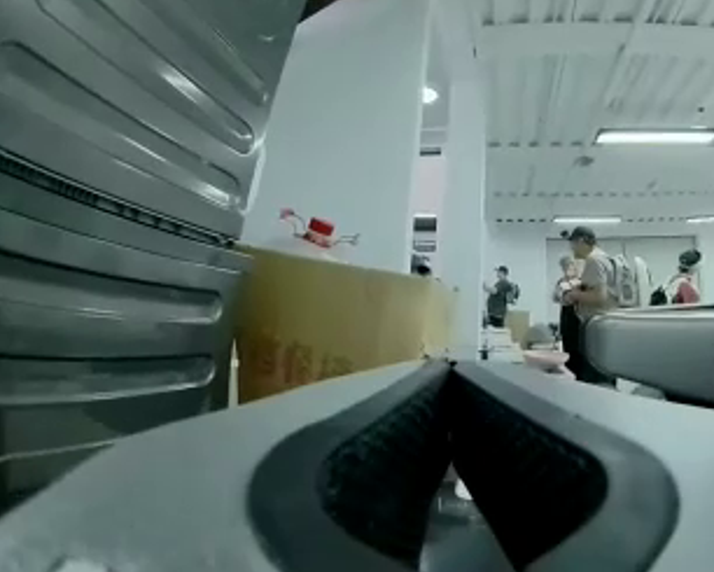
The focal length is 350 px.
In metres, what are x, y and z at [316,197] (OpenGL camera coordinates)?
(-0.171, 0.349, -1.408)

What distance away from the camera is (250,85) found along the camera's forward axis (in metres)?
0.52

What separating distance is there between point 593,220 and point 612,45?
2.88 metres

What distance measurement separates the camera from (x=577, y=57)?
1803mm

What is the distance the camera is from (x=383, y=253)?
130.5 cm

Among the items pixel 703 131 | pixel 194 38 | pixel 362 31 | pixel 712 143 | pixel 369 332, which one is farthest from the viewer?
pixel 712 143

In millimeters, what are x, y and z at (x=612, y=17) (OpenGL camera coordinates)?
(1529, 1607, -1361)

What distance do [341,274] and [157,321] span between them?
380 millimetres

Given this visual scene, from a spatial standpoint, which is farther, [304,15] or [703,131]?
[703,131]

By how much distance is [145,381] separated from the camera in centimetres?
44.6

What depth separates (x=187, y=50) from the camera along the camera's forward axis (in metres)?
0.40

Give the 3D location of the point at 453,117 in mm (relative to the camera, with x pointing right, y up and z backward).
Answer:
(621, 1113, -2095)

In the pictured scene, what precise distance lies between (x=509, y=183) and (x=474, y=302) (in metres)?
2.77

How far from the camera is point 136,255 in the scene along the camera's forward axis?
412 millimetres

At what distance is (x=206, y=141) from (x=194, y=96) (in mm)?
64

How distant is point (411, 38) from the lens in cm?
134.4

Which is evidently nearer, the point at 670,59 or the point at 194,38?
the point at 194,38

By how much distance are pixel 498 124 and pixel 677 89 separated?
5.673ft

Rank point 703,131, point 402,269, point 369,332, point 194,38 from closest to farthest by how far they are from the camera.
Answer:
point 194,38, point 369,332, point 402,269, point 703,131

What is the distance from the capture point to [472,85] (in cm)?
206.0

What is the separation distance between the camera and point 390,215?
4.278 feet

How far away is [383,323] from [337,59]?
134.8cm
